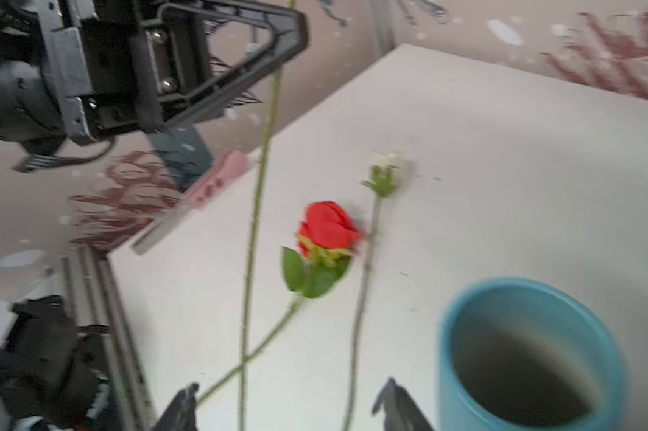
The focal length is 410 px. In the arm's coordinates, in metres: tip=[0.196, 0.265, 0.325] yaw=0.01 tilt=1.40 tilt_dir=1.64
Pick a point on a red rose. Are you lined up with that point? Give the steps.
Red rose: pixel (327, 228)
Going straight down, the gripper lands: below the picture
Gap right in the picture ≈ -0.036 m
Gap up in the picture ≈ 0.323 m
Picture right, in the arm's axes = (cos(yaw), sin(yaw)) = (cos(0.01), sin(0.01)) = (1.000, 0.010)
Picture up, in the arm's axes = (-sin(yaw), cos(yaw)) = (-0.010, 1.000)
Move = gap right * picture right + gap up * picture up = -0.036 * (1.000, 0.010) + 0.323 * (-0.010, 1.000) = (-0.039, 0.323) m
Goal = tip + move = (0.196, 0.265) + (-0.039, 0.323) = (0.157, 0.588) m
Distance to move = sqrt((-0.039)^2 + 0.323^2) = 0.325 m
Lined up (within 0.02 m)? 0.325 >= 0.02, so no
